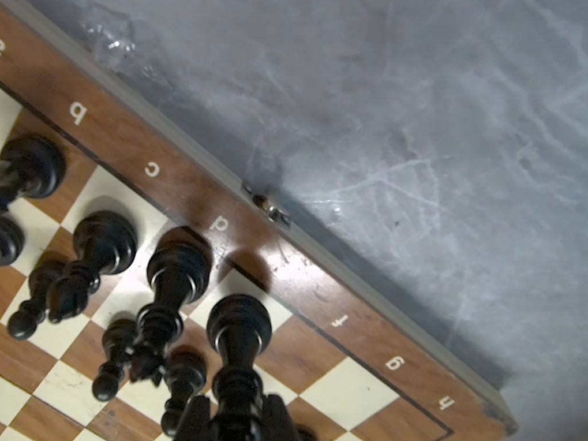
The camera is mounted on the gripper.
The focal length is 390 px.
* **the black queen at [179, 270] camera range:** 11 centimetres
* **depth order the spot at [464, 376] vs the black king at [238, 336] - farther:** the spot at [464, 376]
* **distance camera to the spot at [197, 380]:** 14 centimetres
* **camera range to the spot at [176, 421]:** 12 centimetres
